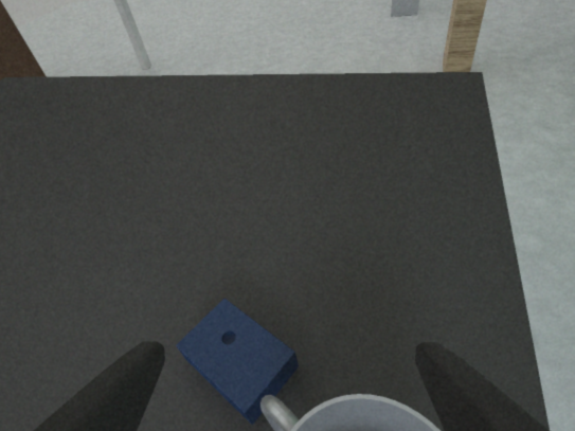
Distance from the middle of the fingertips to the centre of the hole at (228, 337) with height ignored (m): 0.127
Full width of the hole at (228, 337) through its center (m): 0.012
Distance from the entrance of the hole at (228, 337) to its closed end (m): 0.006
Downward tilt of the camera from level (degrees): 44
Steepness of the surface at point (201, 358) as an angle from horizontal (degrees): 0
